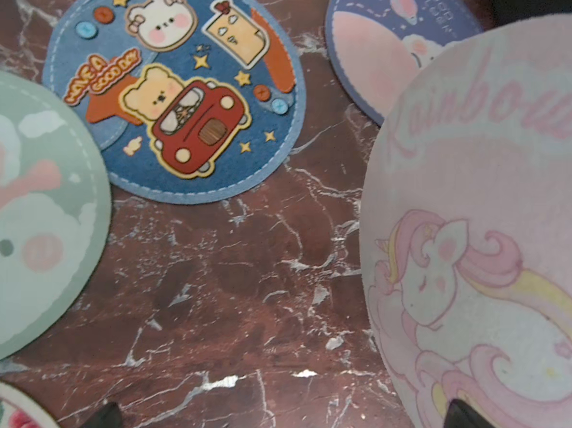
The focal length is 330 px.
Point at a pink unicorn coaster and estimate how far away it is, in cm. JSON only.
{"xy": [559, 158], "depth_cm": 9.3}
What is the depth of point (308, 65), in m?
0.270
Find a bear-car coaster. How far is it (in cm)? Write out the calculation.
Position in the image: (173, 61)
Edge pixels: (95, 141), (273, 18)
Size in pixels = sqrt((273 - 95)^2 + (141 - 18)^2) = 216 px
Physical size: about 16.8 cm
Depth = focal length * physical size / size in pixels = 330 * 16.8 / 216 = 25.7 cm
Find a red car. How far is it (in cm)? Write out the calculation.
Position in the image: (204, 116)
Edge pixels: (167, 167), (229, 88)
Size in pixels = sqrt((229 - 167)^2 + (167 - 88)^2) = 100 px
Physical size: about 7.4 cm
Depth = focal length * physical size / size in pixels = 330 * 7.4 / 100 = 24.4 cm
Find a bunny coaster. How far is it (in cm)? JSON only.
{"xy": [395, 18], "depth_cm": 30.4}
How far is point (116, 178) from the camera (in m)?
0.210
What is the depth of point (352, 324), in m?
0.227
